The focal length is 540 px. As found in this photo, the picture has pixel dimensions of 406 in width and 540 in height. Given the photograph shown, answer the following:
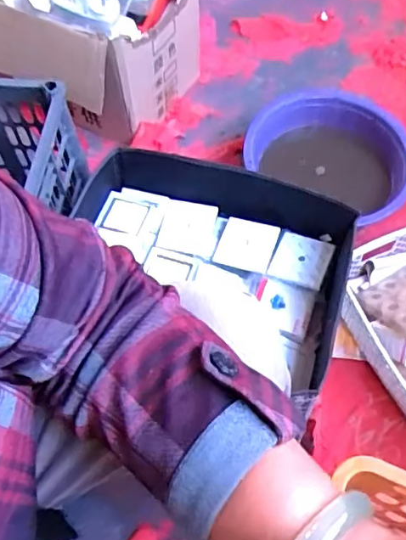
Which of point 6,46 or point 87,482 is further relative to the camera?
point 6,46

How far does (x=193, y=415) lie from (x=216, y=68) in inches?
43.36

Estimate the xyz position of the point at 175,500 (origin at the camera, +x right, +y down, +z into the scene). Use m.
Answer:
(-0.014, 0.118, 0.271)

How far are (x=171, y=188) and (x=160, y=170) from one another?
0.138ft

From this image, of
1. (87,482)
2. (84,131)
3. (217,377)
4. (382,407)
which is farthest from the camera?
(84,131)

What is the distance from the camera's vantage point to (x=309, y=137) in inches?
39.47

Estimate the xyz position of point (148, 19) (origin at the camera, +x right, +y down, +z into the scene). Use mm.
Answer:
(-95, -433, 949)

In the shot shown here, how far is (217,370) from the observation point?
289 mm

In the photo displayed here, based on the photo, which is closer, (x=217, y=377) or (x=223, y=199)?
(x=217, y=377)

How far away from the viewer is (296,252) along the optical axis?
864 millimetres

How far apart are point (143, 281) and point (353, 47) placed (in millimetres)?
1117

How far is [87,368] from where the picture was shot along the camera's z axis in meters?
0.305

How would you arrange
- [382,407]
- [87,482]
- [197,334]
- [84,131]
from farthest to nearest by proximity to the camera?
[84,131], [382,407], [87,482], [197,334]

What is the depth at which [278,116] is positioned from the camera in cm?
99.5

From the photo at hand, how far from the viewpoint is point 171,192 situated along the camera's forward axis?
0.922 metres

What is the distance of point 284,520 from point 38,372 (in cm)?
15.8

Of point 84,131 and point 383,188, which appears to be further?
point 84,131

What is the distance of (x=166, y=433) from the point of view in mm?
281

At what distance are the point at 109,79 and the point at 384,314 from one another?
62.7 cm

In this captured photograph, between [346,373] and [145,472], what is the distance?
0.627m

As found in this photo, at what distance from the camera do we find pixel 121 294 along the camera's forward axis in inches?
12.42

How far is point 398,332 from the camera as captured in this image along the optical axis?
814mm

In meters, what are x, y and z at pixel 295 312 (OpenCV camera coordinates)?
(0.140, 0.066, 0.817)
